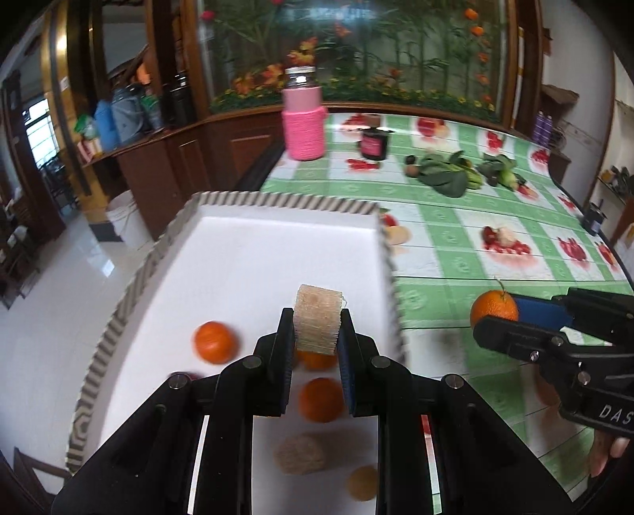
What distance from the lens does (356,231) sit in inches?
11.04

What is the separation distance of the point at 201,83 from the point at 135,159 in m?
0.574

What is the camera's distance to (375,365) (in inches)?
3.06

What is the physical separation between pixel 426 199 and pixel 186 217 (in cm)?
33.5

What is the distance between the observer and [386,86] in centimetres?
103.1

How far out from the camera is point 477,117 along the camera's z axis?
103.6 centimetres

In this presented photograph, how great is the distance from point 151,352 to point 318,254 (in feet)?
0.624

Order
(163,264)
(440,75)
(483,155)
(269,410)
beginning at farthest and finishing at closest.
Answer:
1. (440,75)
2. (483,155)
3. (163,264)
4. (269,410)

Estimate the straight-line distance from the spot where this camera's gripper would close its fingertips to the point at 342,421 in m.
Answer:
0.078

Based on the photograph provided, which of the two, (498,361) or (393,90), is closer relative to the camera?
(498,361)

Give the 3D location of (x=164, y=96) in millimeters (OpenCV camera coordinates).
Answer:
(-822, -894, 929)

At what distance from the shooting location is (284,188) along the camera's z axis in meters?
0.375

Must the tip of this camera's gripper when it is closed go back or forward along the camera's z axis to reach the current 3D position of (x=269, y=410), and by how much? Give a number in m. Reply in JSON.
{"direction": "back", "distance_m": 0.063}

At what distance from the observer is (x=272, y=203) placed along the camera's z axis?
0.909 feet

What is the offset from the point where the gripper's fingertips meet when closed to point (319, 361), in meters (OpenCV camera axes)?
(0.004, 0.035, 0.026)

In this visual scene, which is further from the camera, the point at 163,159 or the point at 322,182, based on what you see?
the point at 163,159

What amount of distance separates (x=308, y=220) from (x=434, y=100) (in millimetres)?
1328

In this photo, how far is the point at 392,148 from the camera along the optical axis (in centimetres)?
51.0

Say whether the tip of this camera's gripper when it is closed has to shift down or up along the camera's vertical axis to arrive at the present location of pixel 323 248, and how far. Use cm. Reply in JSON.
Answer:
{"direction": "up", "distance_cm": 4.6}

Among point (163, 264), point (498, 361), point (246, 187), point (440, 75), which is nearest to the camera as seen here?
point (498, 361)

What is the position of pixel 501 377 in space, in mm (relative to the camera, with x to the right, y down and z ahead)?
(160, 101, 145)

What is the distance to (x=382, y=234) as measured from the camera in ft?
0.774

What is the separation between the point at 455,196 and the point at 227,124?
122.8cm

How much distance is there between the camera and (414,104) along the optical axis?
3.457ft

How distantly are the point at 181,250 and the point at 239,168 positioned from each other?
4.058 ft

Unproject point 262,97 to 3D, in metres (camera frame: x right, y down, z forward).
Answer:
(-0.276, -0.855, 1.068)
